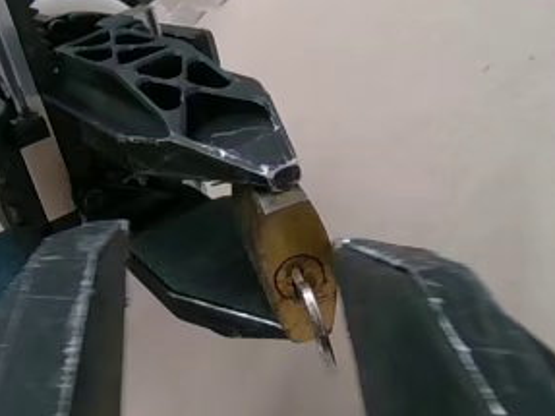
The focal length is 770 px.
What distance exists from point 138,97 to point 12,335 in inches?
2.77

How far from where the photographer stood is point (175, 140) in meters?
0.123

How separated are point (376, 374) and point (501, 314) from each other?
24 mm

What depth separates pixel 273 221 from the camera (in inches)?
4.49

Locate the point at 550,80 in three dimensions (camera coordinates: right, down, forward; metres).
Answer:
(0.095, -0.045, 0.287)

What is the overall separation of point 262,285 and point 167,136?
0.096ft

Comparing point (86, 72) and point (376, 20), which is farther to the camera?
point (376, 20)

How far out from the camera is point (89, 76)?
0.142 m

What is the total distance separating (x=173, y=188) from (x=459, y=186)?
13.9cm

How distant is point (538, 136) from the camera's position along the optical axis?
0.894ft

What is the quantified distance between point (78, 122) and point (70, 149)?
0.40 inches

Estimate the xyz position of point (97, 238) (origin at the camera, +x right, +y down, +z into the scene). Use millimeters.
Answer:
(-24, 4, 101)

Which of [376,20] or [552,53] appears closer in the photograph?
[552,53]

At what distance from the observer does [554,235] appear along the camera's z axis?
0.242 m

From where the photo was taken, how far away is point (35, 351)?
6.7 centimetres

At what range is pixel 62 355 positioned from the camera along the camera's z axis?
0.218 ft

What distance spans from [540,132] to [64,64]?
0.596 feet

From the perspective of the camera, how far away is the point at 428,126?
311 mm

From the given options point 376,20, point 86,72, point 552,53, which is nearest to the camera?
point 86,72

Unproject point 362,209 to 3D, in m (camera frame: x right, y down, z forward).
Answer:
(0.032, 0.001, 0.302)

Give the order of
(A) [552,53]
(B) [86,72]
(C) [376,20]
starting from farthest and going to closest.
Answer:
(C) [376,20]
(A) [552,53]
(B) [86,72]

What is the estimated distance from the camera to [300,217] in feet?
0.375
